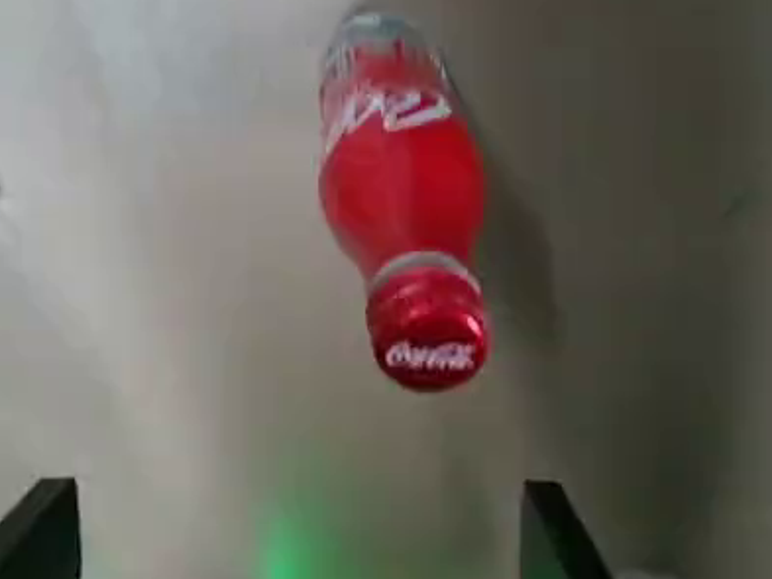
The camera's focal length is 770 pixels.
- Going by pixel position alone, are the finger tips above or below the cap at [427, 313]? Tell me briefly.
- The finger tips appear below the cap at [427, 313] in the picture.
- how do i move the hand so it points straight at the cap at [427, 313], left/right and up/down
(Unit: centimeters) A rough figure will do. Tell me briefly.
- 3 cm to the right and 3 cm up, then it's aligned.
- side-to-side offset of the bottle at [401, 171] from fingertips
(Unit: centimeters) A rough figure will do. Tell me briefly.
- Looks like 2 cm to the right.
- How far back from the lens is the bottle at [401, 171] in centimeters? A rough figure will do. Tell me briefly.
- 22 cm or so.
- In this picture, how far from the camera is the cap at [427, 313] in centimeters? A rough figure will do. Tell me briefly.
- That's 18 cm.
